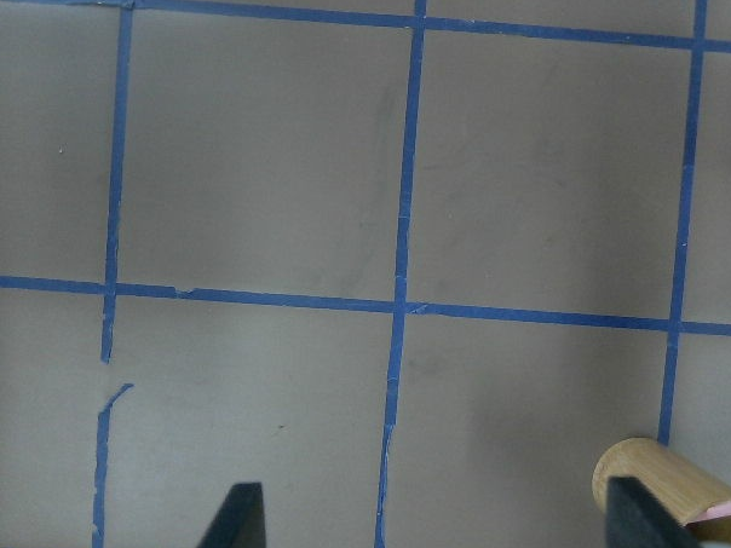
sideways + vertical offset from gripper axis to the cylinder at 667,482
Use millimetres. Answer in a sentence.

The sideways and vertical offset from the gripper's axis to the cylinder at 667,482 is 186 mm to the right and 103 mm down.

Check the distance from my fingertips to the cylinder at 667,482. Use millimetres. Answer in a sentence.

The cylinder at 667,482 sits 314 mm from the gripper's fingertips.

